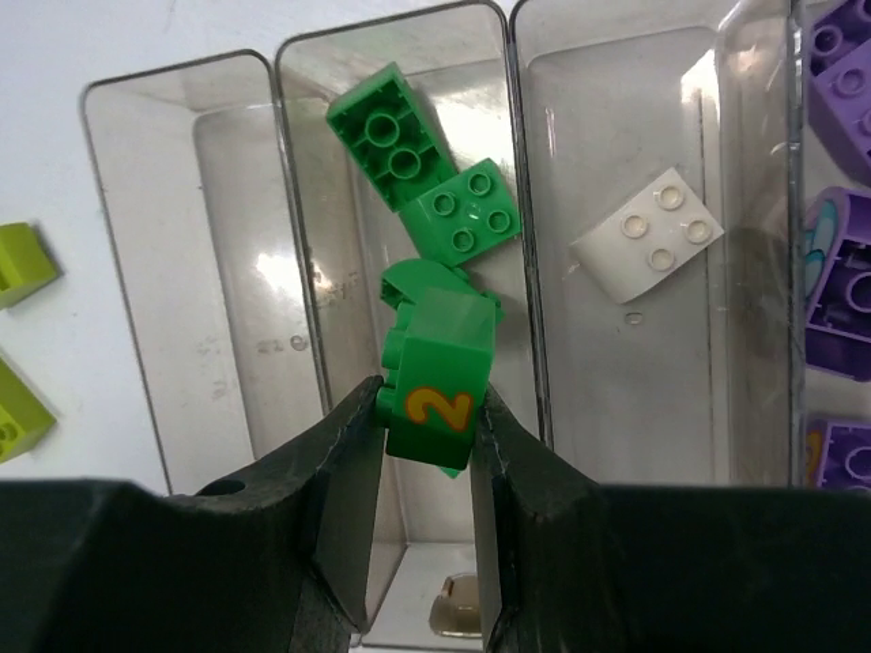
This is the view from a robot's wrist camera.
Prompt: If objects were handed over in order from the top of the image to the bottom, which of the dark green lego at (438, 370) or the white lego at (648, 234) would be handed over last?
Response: The dark green lego.

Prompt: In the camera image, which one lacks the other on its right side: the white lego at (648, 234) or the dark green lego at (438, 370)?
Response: The white lego.

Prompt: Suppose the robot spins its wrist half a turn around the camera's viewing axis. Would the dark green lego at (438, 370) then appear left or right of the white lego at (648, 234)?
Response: Right.

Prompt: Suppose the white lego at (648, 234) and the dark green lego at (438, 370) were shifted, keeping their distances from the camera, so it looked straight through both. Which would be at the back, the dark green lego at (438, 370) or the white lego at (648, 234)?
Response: The white lego.

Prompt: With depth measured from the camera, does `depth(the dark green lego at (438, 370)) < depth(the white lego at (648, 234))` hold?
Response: Yes.

